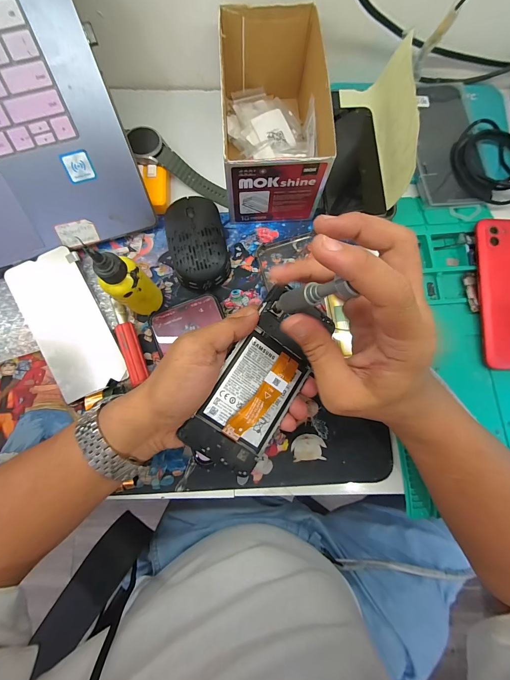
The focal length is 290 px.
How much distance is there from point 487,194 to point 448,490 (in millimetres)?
325

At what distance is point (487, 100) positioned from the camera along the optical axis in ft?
1.199

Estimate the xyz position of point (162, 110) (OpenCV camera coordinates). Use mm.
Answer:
(-118, -293, 352)

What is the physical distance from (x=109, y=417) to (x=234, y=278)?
0.187 meters

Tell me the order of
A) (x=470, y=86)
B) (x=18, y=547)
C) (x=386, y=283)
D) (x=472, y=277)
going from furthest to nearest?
(x=470, y=86)
(x=472, y=277)
(x=18, y=547)
(x=386, y=283)

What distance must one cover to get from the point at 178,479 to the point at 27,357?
0.202 m

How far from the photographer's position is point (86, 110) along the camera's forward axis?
25.1cm

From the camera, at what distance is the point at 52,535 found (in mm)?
237

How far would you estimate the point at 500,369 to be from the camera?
0.312m

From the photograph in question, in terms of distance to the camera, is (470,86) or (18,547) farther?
(470,86)

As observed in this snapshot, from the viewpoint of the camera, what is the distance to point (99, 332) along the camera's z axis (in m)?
0.320

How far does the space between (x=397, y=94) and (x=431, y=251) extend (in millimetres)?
163

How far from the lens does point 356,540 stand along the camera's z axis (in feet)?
1.571

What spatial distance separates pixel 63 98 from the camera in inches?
9.63

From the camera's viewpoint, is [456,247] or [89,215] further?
[456,247]

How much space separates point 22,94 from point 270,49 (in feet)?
0.833

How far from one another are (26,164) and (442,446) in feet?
1.421

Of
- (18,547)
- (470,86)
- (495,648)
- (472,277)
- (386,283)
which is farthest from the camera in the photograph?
(470,86)

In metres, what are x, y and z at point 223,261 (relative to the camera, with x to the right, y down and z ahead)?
(-0.034, -0.084, 0.301)

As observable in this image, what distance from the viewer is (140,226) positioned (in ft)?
1.015

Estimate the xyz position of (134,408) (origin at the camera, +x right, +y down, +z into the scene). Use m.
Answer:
(-0.088, 0.049, 0.210)

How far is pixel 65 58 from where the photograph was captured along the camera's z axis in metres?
0.233

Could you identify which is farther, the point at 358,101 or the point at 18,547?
the point at 358,101
